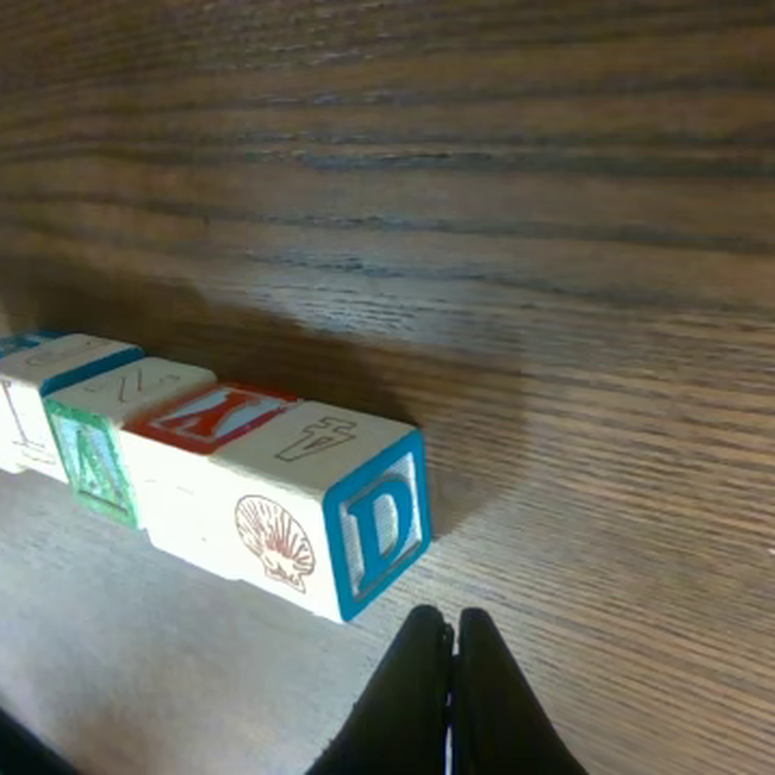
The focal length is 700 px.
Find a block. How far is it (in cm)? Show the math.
Pixel: (95, 405)
Endpoints: (75, 494), (147, 357)
Apparent span = sqrt((147 - 75)^2 + (494 - 357)^2) = 155 px
True span: about 3.8 cm
Distance from the camera = focal length * true span / apparent span = 700 * 3.8 / 155 = 17.2 cm
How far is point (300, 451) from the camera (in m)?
0.13
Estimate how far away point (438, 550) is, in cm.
15.3
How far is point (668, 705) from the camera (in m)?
0.13
